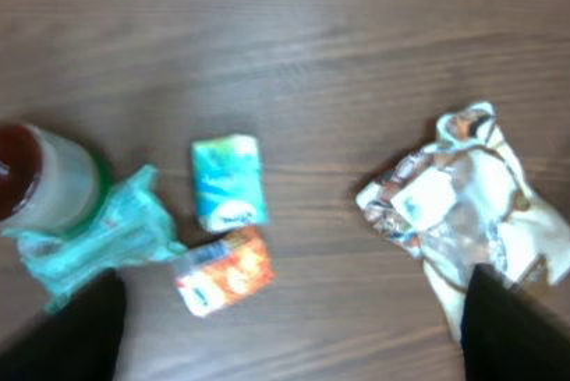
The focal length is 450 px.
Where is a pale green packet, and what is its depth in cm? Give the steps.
Position in the image: (128, 237)
Opposite edges: (29, 272), (165, 209)
Apparent size = √((165 - 29)² + (272 - 209)²) = 150 px
True size ≈ 10.9 cm
Depth = focal length × true size / apparent size = 450 × 10.9 / 150 = 32.7 cm
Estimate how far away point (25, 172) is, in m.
0.272
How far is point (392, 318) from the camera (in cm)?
42.7
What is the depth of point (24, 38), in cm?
35.6
